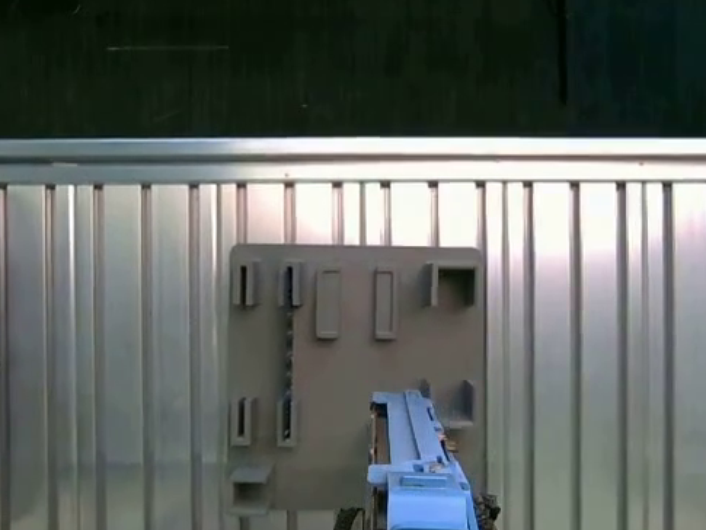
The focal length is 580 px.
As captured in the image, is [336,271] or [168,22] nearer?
[336,271]

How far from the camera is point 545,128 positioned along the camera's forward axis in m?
1.30

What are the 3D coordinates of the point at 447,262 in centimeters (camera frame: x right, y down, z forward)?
(7.2, -0.1, 43.4)

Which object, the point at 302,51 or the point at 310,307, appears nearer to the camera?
the point at 310,307

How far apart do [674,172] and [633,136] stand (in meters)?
0.93

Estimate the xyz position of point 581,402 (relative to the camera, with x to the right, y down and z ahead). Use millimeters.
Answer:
(192, 115, 470)

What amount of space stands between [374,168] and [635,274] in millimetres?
236

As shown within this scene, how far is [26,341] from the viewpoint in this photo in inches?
18.97

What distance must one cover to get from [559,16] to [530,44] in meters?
0.10

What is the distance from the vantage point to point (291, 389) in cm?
46.2

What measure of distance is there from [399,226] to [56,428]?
0.33 m

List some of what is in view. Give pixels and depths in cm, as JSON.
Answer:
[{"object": "grey fixture plate", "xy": [353, 360], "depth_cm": 46.5}]

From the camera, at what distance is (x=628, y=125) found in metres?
1.30

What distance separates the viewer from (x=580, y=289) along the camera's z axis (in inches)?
18.70

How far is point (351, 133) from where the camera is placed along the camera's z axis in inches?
51.28

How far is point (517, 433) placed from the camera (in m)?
0.47

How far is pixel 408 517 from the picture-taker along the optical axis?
12.2cm
